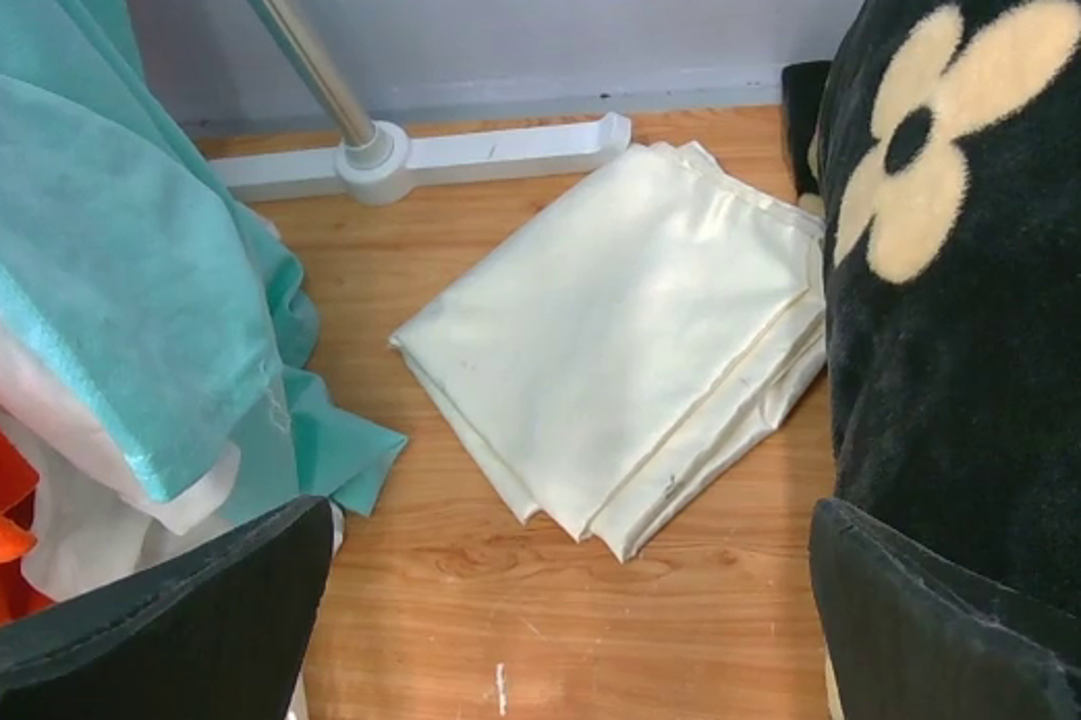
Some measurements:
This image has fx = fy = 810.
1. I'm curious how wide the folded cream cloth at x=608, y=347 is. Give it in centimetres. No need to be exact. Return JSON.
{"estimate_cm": 25}
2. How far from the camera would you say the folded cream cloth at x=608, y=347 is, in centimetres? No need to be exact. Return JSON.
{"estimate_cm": 49}
